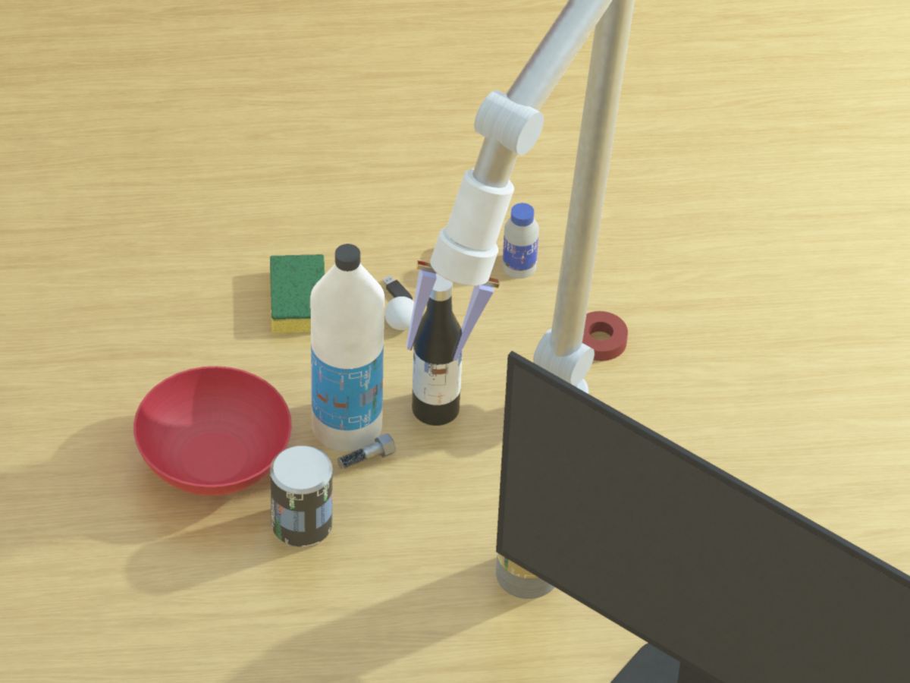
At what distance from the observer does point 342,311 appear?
379.5 cm

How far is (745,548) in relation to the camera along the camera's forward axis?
11.192ft

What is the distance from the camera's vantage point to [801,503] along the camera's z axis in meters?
3.940

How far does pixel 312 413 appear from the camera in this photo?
3.976m

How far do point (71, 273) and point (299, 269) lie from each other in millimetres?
298

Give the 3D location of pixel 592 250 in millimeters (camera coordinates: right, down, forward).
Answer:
(164, -108, 3823)

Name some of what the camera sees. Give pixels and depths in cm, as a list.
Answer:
- can (301, 495): 379.5 cm
- sponge (293, 291): 410.7 cm

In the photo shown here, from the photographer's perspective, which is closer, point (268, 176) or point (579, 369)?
point (579, 369)

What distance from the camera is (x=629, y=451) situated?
3.434 meters

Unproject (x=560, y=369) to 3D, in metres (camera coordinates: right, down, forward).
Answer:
(0.129, 0.035, 3.943)

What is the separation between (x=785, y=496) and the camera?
3946mm

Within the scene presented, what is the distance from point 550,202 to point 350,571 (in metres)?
0.671

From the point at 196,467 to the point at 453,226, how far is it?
603mm

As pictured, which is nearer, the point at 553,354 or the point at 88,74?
the point at 553,354

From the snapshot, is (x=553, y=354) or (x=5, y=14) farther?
(x=5, y=14)

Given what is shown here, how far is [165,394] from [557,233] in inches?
23.50

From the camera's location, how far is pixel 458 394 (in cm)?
398.8

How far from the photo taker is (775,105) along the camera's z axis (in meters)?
4.405
